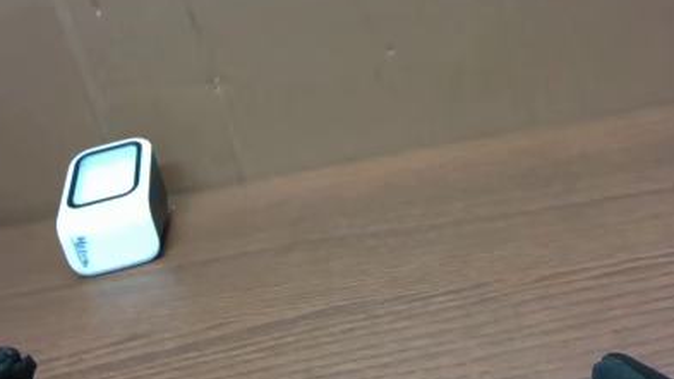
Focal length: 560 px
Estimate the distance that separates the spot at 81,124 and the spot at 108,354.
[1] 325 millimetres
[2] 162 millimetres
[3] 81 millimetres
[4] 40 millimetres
1

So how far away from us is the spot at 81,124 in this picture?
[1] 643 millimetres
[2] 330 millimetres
1

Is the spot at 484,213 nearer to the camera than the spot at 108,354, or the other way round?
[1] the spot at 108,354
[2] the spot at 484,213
1

